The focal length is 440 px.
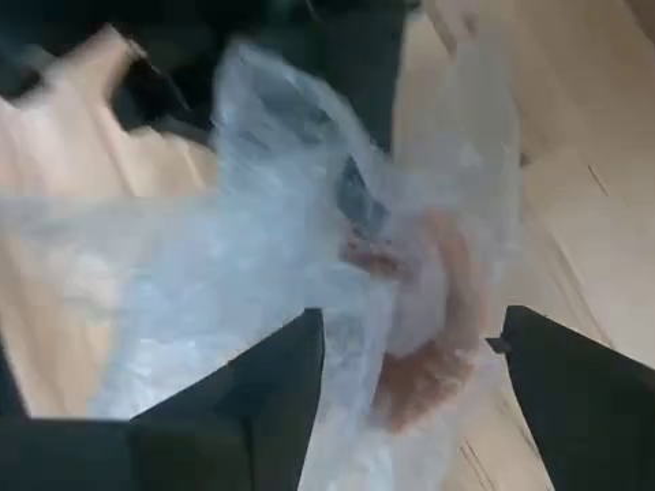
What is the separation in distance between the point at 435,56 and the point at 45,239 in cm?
29.0

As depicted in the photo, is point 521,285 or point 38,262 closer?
point 521,285

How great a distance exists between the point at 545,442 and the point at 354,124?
4.33 inches

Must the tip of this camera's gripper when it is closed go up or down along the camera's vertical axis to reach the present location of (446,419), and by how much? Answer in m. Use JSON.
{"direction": "down", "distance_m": 0.076}

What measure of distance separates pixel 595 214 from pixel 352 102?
15.5 centimetres

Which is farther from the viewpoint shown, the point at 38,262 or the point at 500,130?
the point at 38,262

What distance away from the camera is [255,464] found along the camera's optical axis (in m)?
0.062

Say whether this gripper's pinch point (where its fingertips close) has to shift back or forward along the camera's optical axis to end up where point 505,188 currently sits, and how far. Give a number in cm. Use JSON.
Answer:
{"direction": "forward", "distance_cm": 12.7}

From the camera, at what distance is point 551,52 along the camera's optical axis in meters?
0.233

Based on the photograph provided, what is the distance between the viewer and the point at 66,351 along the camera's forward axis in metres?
0.317

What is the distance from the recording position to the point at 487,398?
231 mm

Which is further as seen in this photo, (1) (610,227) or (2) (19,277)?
(2) (19,277)

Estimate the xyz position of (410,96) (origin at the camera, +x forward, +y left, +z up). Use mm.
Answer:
(255, -49, 87)

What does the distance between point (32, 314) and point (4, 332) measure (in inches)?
1.02

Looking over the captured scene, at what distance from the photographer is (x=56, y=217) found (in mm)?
326

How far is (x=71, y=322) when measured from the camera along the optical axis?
0.317 m

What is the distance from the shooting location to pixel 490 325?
0.233 m

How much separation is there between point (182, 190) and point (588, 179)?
244mm

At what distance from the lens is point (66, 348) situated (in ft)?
1.041

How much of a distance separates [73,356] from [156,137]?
0.159 meters

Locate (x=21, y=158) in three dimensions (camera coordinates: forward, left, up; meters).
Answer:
(0.339, 0.219, 0.062)

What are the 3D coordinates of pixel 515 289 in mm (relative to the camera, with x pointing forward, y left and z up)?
(231, -102, -24)

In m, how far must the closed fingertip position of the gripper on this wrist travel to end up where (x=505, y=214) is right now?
0.151

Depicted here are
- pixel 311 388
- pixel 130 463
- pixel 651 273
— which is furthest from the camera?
pixel 651 273

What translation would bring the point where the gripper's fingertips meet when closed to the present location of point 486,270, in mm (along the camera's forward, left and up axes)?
(125, -65, 5)

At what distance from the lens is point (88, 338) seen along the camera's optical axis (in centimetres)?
31.2

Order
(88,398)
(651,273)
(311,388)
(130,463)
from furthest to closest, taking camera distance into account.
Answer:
(88,398), (651,273), (311,388), (130,463)
